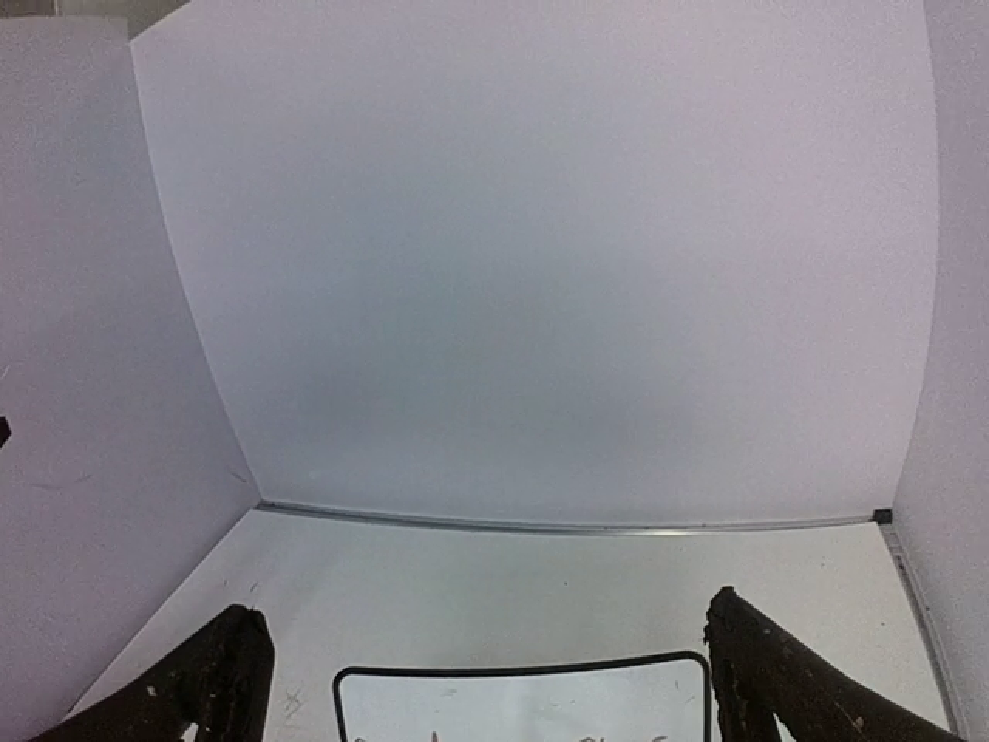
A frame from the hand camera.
up-down alignment to the whiteboard near (643, 699), tool frame (cm; use signs: + is down) ... 27.8
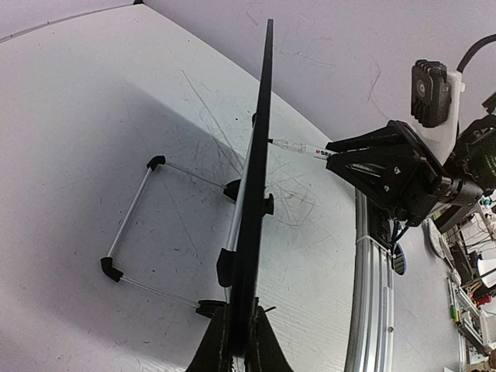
up-down alignment to the white marker near (318, 153), tool frame (cm; positive means down) ... -1.3
